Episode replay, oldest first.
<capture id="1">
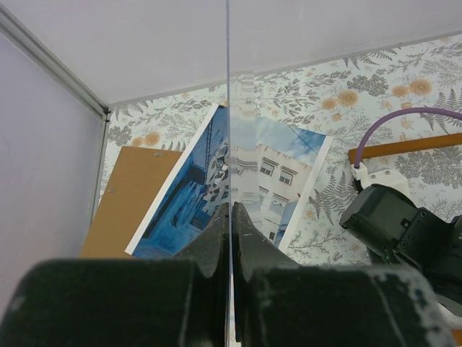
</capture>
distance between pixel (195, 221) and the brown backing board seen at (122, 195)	19.5 centimeters
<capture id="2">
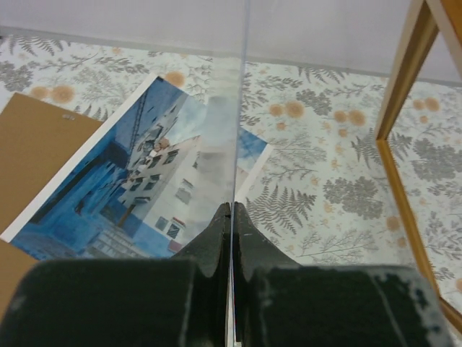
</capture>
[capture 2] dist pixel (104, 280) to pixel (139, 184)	49.9 centimeters
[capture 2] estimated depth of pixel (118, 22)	55.5 centimeters
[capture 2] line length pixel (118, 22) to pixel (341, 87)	49.8 centimeters
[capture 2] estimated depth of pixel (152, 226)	49.0 centimeters
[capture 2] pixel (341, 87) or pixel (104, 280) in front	pixel (104, 280)
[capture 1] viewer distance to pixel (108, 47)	62.5 centimeters
